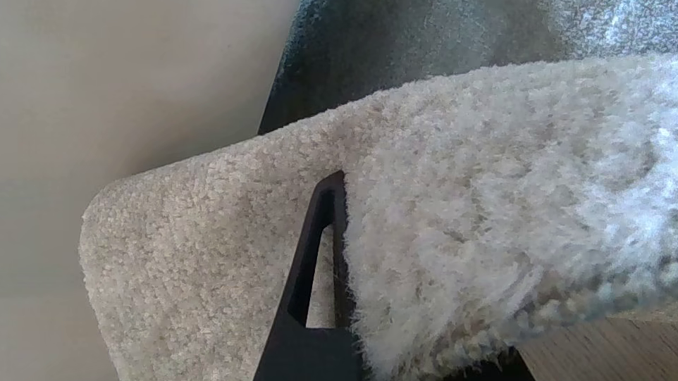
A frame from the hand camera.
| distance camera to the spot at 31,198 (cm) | 21.3 |
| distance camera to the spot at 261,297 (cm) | 15.2 |
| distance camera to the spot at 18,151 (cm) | 19.3 |
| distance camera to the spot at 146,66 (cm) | 19.5 |
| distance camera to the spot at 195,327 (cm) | 16.6 |
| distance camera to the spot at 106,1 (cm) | 16.9 |
